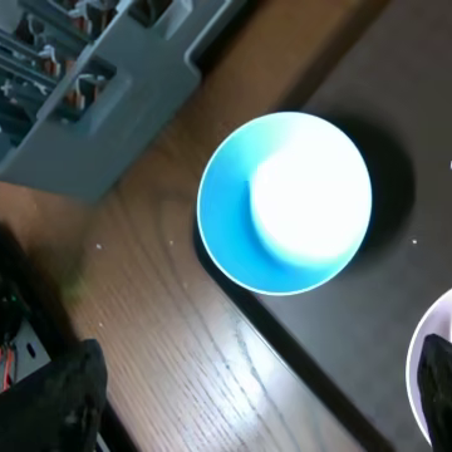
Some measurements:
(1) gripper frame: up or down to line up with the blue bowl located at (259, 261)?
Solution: down
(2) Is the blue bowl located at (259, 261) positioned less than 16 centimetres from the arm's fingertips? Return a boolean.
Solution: false
